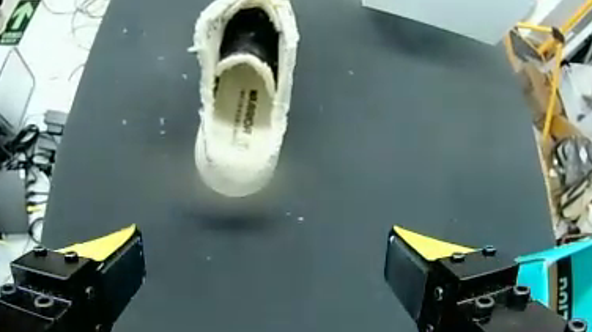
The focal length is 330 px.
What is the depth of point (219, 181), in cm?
29.5
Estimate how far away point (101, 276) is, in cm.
7.5
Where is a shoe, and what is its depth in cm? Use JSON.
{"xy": [246, 29], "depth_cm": 32.5}
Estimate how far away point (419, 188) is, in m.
0.349
